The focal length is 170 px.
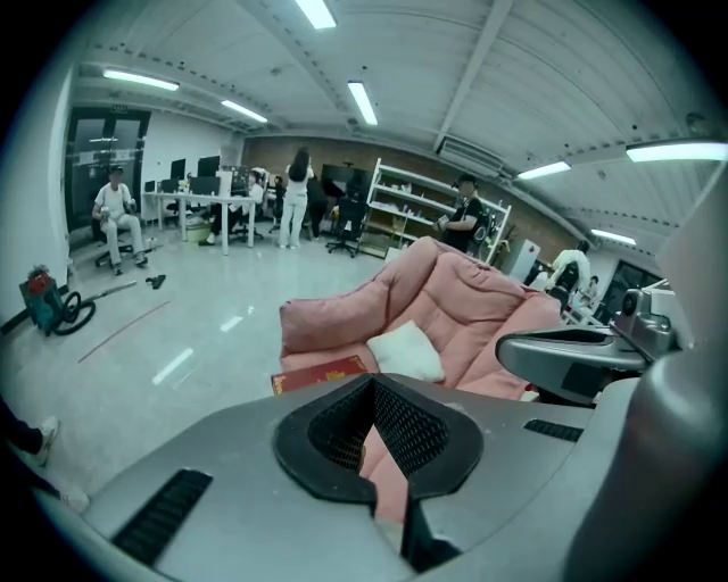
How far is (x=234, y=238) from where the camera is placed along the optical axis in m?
2.423

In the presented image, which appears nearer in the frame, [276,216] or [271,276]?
[271,276]

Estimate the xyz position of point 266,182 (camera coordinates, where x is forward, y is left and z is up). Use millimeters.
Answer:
(2421, 1735, 1860)

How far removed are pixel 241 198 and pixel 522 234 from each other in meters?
5.777

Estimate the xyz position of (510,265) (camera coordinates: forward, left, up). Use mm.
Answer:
(3612, -3605, 635)

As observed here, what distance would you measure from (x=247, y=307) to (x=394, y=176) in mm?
3849

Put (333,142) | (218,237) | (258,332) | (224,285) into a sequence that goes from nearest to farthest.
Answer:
(258,332)
(224,285)
(218,237)
(333,142)

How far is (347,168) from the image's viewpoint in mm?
3250

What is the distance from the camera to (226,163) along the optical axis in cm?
339.0

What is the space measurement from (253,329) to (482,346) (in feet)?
4.308

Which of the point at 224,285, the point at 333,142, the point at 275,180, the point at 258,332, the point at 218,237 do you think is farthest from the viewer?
the point at 333,142

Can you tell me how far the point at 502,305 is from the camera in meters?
0.502

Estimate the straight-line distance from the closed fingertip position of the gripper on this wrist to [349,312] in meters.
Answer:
0.463

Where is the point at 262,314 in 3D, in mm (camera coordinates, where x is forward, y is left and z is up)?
(1211, 822, -187)

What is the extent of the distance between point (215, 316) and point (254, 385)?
0.677 m

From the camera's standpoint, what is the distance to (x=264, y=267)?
185.4 cm

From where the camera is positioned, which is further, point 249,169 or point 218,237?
point 218,237

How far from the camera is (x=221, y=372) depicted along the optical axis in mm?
715

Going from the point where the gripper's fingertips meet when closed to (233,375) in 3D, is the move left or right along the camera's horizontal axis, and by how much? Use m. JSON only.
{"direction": "left", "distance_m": 0.728}

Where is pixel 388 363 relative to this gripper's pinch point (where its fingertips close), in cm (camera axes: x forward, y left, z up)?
(41.3, -5.8, -18.0)

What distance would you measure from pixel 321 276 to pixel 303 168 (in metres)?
1.600

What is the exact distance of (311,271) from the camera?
83.45 inches

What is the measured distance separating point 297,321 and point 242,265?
1.837 metres

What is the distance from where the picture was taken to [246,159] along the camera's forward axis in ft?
11.969

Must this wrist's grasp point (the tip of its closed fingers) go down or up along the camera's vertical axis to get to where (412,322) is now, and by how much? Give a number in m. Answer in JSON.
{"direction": "down", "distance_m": 0.068}

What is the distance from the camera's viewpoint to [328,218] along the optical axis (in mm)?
3871

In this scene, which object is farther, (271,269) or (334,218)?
(334,218)
